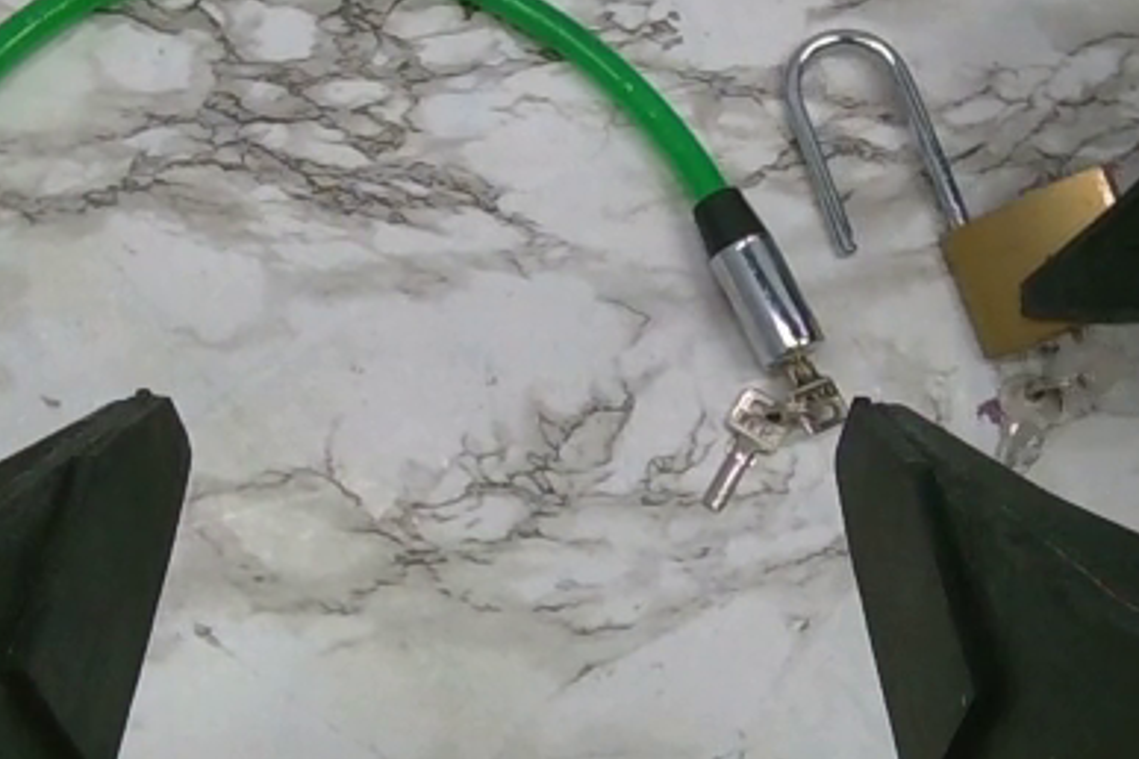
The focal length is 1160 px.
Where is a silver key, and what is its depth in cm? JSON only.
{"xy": [760, 425], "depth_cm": 36.7}
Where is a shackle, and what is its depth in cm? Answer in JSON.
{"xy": [825, 42], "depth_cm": 41.2}
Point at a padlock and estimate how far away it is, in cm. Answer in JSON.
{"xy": [996, 248], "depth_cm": 37.6}
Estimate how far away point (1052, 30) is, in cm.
42.9
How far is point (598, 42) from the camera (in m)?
0.391
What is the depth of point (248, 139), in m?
0.374
